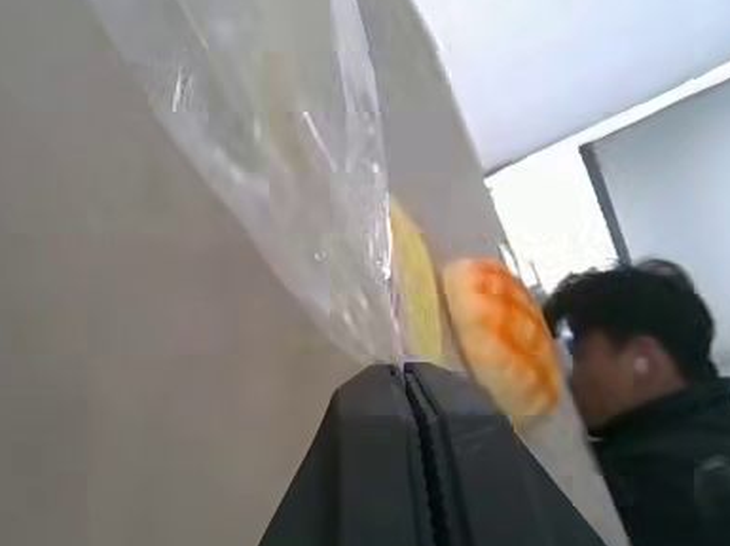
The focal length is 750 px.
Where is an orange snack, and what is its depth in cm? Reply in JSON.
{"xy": [509, 347], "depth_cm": 34.7}
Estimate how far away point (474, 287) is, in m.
0.357
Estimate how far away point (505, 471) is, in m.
0.071
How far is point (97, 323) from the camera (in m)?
0.139
